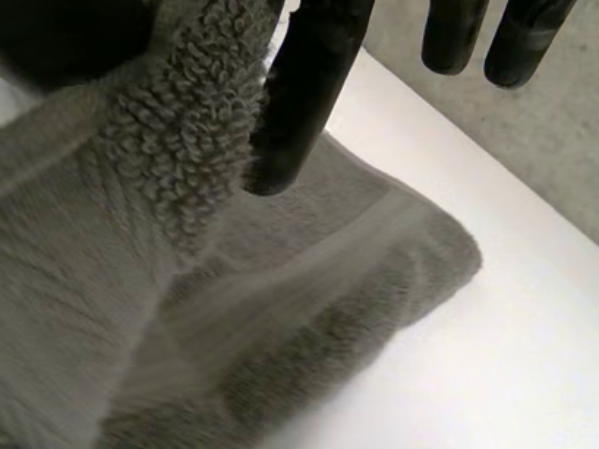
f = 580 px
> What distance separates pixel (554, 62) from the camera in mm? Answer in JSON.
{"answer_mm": 623}
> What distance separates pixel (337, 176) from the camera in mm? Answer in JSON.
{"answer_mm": 359}
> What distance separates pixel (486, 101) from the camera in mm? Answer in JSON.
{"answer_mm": 665}
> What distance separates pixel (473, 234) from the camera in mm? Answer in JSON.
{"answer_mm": 455}
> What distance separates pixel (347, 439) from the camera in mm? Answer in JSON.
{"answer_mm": 222}
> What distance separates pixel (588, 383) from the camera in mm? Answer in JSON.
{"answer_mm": 370}
